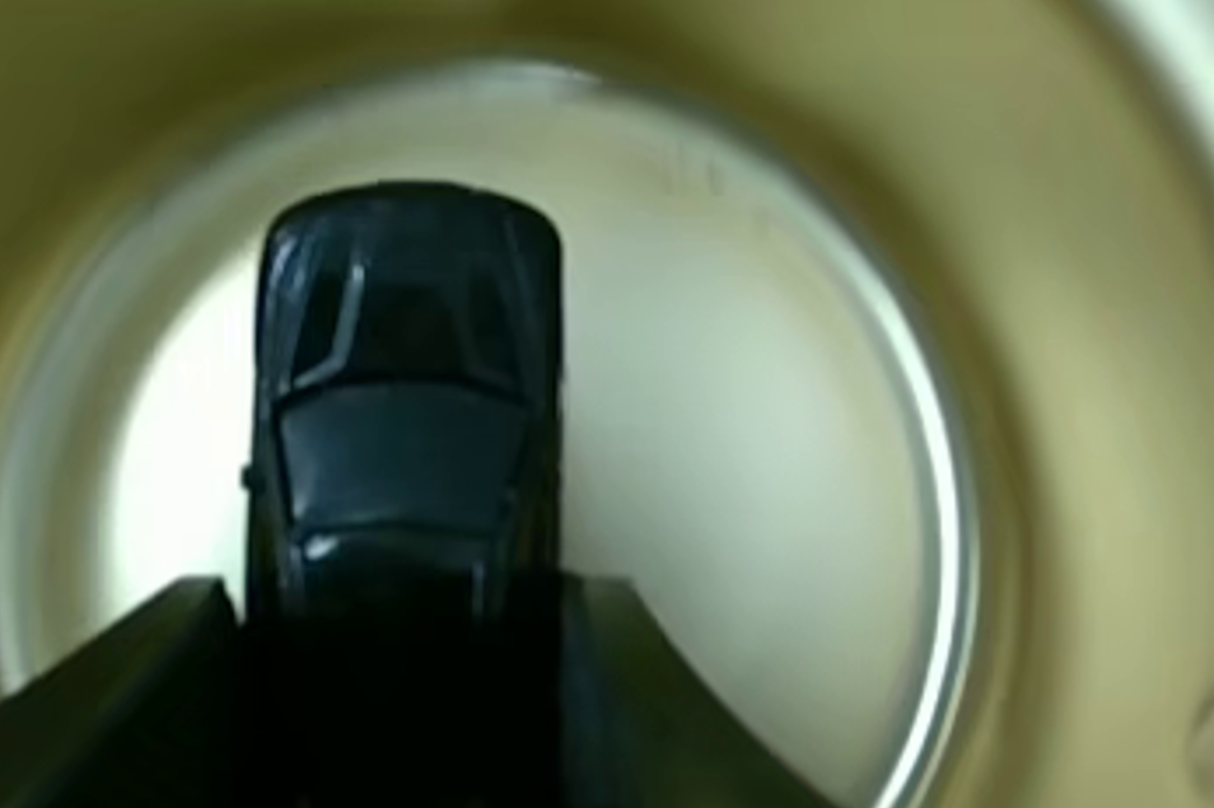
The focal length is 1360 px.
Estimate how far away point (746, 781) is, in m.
0.08
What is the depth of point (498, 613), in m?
0.11
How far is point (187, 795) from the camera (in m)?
0.10
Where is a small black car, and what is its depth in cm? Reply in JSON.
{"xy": [400, 547], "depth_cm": 10.6}
